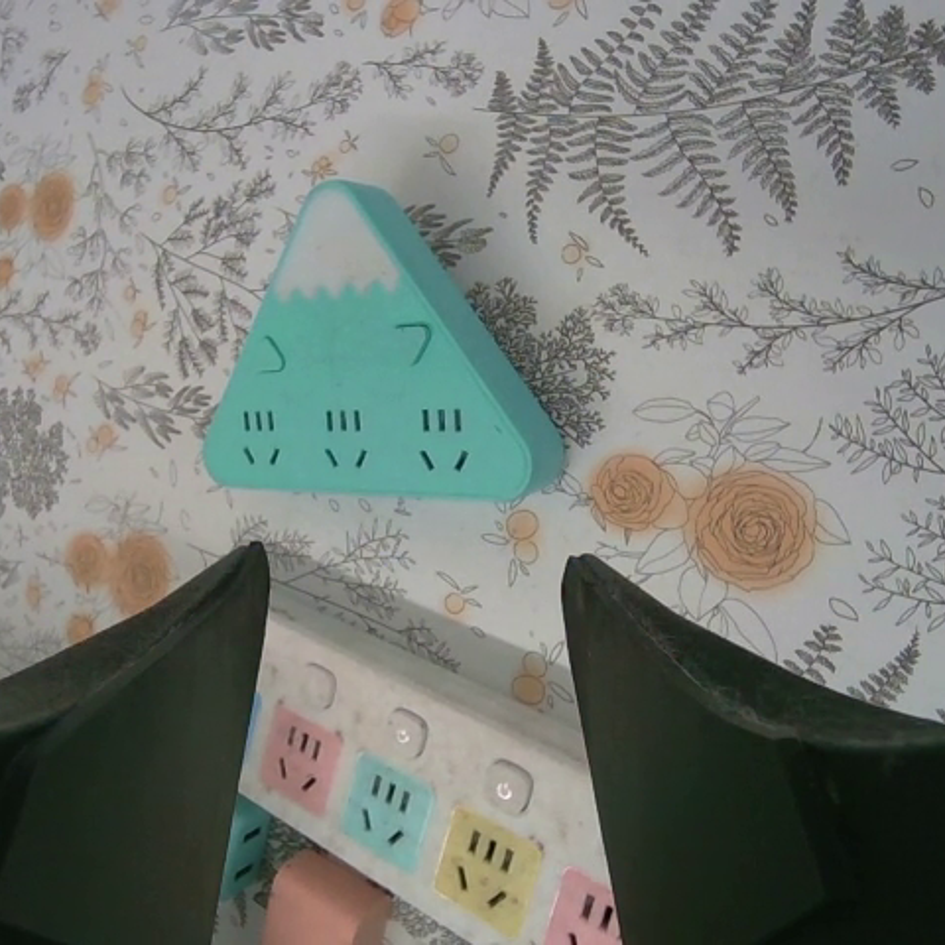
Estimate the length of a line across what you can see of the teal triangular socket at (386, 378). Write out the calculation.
Physical size ~ 10.8 cm
Endpoints: (382, 492), (394, 201)
Size in the image = sqrt((394 - 382)**2 + (492 - 201)**2) = 291 px
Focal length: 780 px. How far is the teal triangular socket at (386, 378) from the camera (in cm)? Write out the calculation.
Depth = focal length * physical size / size in the image = 780 * 10.8 / 291 = 28.9 cm
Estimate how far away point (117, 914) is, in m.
0.080
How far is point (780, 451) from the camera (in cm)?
24.9
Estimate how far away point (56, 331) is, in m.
0.436
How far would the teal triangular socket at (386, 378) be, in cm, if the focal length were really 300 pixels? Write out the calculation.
Depth = focal length * physical size / size in the image = 300 * 10.8 / 291 = 11.1 cm
